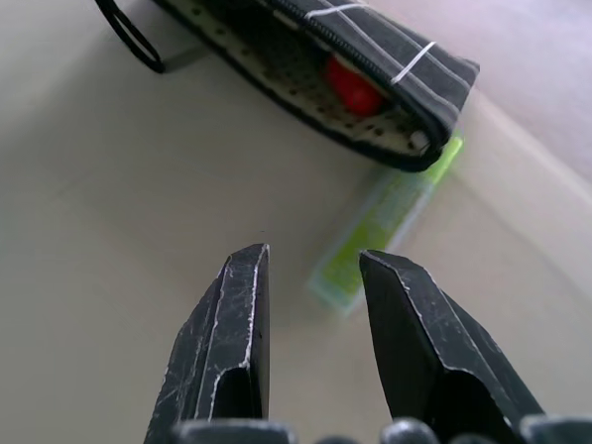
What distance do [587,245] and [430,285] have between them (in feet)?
0.602

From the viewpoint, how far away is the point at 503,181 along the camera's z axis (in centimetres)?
21.6

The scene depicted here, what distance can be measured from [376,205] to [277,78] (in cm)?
8.4

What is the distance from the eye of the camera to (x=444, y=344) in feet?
0.203

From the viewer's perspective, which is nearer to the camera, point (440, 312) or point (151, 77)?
point (440, 312)

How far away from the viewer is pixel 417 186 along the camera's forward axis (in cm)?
20.8

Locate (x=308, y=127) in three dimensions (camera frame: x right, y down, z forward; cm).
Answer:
(0.7, -5.3, 21.8)

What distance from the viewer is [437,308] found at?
0.224 ft

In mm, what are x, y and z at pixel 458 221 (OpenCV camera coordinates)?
(84, 0, 203)

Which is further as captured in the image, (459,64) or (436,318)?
(459,64)

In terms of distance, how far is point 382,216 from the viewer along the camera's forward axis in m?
0.200

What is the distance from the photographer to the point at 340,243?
0.192 metres

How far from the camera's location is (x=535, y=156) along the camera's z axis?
0.225 meters

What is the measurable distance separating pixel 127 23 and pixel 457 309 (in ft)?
0.810

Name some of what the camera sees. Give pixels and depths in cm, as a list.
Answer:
- highlighter [385, 225]: 19.8 cm
- red marker [355, 89]: 19.0 cm

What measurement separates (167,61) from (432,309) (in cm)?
21.4

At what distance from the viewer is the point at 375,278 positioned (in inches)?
3.40
